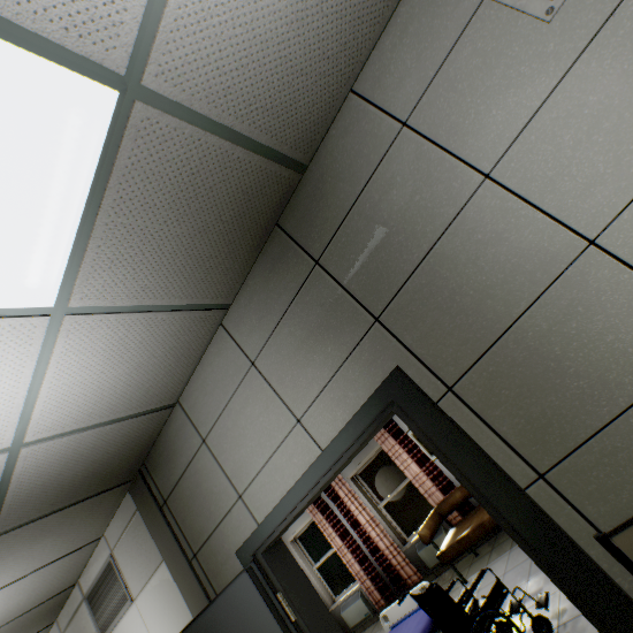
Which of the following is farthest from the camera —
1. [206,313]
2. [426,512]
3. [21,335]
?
[426,512]

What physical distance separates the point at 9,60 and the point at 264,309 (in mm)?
1532

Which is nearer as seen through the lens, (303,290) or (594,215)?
(594,215)

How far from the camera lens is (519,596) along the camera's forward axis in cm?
406

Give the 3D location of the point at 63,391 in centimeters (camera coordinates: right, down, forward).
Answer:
(-136, 41, 206)

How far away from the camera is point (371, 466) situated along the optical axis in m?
7.83

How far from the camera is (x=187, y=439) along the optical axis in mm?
2879

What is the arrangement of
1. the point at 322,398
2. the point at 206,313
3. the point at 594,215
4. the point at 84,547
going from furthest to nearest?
the point at 84,547, the point at 206,313, the point at 322,398, the point at 594,215

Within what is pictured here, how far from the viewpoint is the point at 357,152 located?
6.25 ft

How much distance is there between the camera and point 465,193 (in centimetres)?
160

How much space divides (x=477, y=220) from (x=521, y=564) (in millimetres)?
5115

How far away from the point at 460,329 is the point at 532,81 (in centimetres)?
104

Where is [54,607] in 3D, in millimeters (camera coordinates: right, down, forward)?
(-2913, 3245, 4222)

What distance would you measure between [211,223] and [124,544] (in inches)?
131

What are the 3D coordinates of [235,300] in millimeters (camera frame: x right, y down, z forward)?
(-537, -104, 2491)

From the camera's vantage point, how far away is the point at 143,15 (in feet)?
3.89

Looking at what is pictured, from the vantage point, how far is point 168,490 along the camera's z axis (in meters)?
3.06

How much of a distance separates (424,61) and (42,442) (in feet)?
9.51

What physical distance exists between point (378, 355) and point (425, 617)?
3.67 metres

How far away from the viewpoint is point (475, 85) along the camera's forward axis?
1557mm

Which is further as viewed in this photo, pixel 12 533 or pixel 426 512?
pixel 426 512

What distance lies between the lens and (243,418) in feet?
8.20

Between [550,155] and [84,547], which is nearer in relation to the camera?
[550,155]
